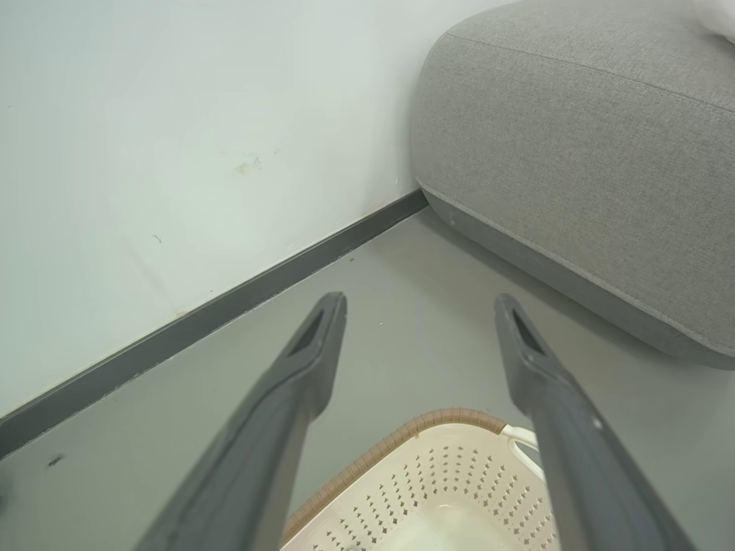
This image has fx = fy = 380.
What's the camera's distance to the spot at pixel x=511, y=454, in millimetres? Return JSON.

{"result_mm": 273}

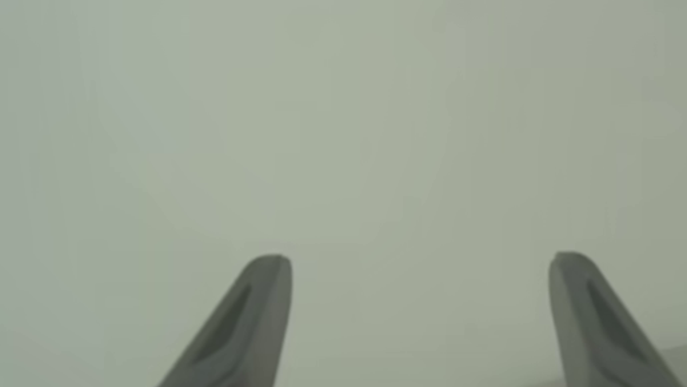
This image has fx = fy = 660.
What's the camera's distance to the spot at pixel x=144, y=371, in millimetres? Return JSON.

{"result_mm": 590}

